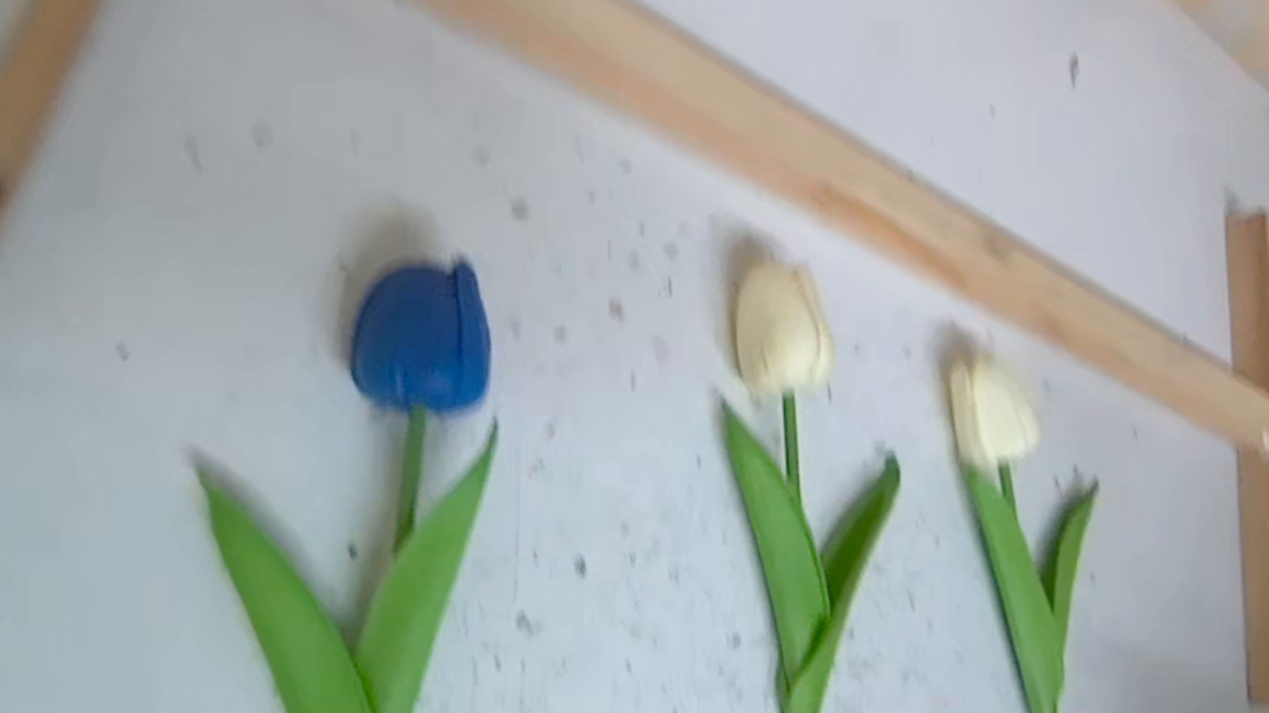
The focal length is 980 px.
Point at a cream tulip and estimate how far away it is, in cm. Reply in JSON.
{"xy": [777, 308], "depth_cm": 34.6}
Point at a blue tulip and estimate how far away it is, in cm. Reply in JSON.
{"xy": [425, 319], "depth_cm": 26.7}
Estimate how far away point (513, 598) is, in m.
0.293
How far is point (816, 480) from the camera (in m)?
0.374
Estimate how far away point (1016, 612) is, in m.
0.411
